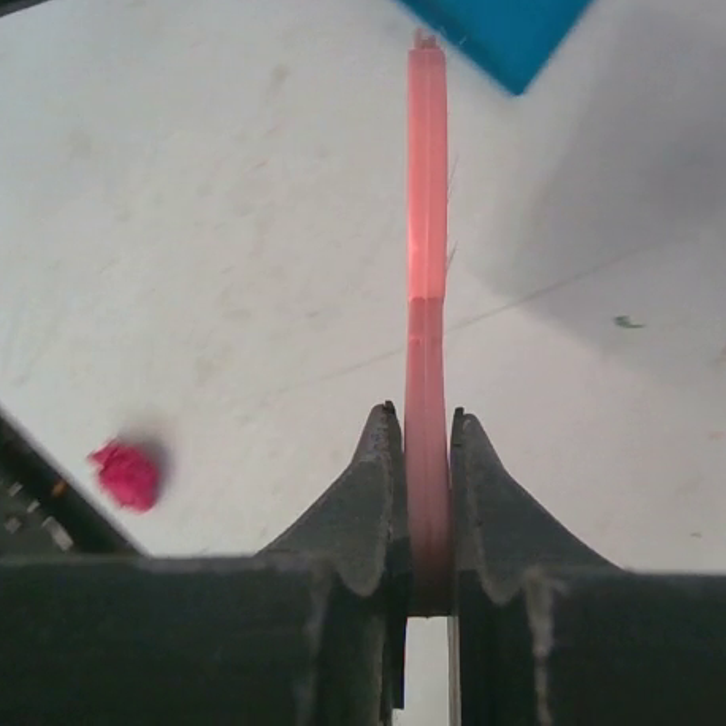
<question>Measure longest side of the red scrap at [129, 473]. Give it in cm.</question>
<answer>4.2</answer>
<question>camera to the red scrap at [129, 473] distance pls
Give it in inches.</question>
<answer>14.7</answer>
